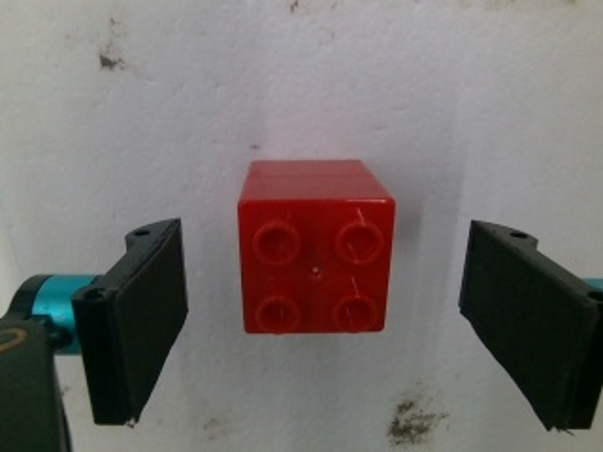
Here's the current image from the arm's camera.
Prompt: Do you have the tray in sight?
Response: Nope.

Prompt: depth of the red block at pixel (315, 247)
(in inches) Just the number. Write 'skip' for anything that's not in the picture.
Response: 3.2

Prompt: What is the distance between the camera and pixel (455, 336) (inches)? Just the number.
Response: 5.5

